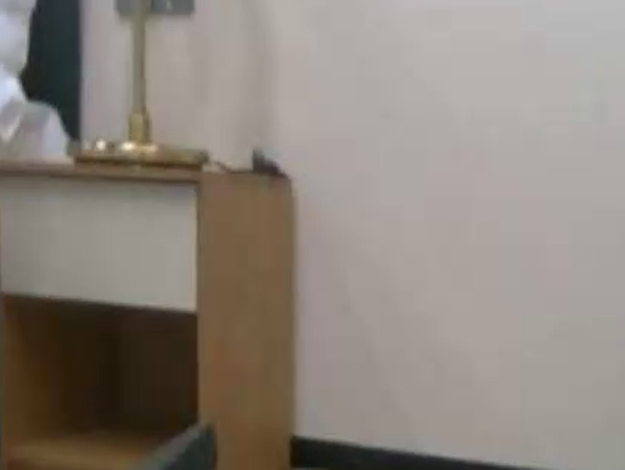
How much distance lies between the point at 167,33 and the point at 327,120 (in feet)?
1.20

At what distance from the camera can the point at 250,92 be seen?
1.50m

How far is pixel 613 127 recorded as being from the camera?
3.982ft

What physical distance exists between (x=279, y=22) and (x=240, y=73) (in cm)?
11.0

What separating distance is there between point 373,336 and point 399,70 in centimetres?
37.9

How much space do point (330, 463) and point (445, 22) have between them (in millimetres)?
673

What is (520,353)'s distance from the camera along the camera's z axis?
50.89 inches

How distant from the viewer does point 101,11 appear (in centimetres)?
162.3

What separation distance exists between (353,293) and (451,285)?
19.4 cm

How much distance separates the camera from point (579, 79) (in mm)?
1236

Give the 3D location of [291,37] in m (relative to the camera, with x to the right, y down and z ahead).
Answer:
(-0.032, -0.279, 1.460)

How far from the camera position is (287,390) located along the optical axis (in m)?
1.44

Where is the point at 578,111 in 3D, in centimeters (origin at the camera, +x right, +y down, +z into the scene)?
(46.4, -16.5, 123.8)

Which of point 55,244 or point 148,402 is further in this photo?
point 148,402

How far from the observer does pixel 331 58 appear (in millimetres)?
1428

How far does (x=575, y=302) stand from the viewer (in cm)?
124.8

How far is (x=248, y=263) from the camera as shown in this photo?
130.1cm

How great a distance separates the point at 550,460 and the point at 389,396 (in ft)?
1.06

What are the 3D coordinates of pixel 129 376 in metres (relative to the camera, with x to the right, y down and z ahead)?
(-0.364, 0.220, 1.559)

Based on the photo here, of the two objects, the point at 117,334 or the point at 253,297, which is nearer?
the point at 253,297
